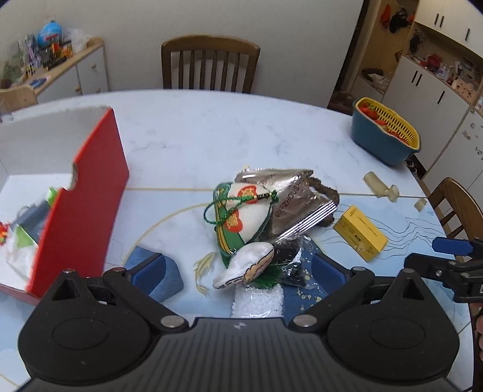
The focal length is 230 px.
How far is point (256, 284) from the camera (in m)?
0.20
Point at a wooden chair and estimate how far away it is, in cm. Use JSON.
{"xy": [211, 43], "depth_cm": 84.2}
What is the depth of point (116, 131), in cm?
22.8
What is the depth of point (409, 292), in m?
0.07
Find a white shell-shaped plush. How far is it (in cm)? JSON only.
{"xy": [244, 267], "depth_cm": 16.8}
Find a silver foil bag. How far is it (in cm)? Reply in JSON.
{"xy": [289, 198], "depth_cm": 23.1}
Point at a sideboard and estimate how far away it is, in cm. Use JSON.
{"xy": [68, 69], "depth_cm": 54.4}
